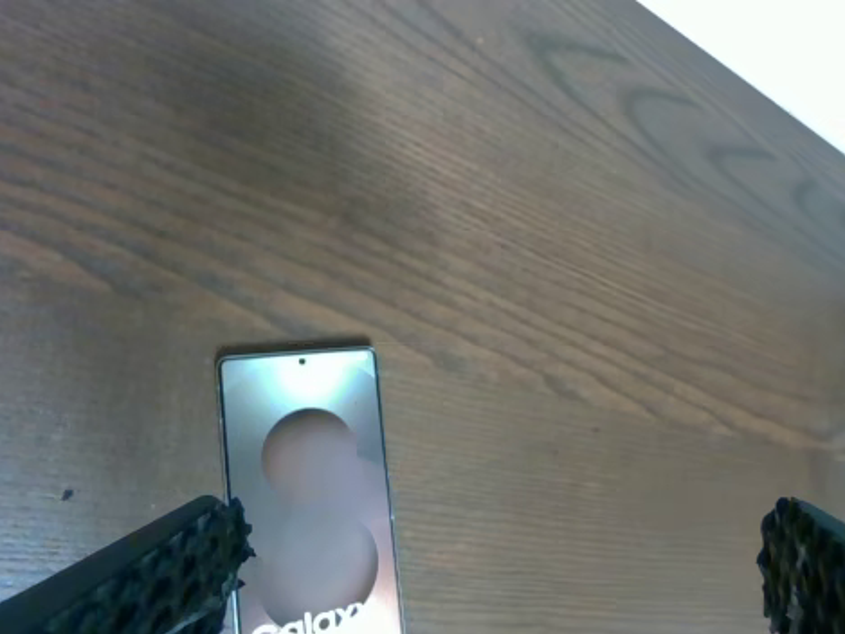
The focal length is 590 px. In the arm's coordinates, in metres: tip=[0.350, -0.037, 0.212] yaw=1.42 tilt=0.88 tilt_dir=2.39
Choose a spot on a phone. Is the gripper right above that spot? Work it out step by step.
Phone: pixel (303, 431)
Where the gripper would land: (238, 484)
Gap right in the image ≈ 0.027 m
Gap up in the image ≈ 0.024 m
Image right, in the arm's axes = (cos(yaw), sin(yaw)) = (cos(1.42), sin(1.42)) = (0.150, 0.989)
Image up, in the arm's axes = (-sin(yaw), cos(yaw)) = (-0.989, 0.150)
Move = gap right · image right + gap up · image up = 0.027 · (0.150, 0.989) + 0.024 · (-0.989, 0.150) = (-0.020, 0.030) m
Target = tip + move = (0.350, -0.037) + (-0.020, 0.030) = (0.330, -0.007) m
Distance to move = √((-0.020)² + 0.030²) = 0.036 m
Lined up (within 0.02 m)? 0.036 ≥ 0.02, so no
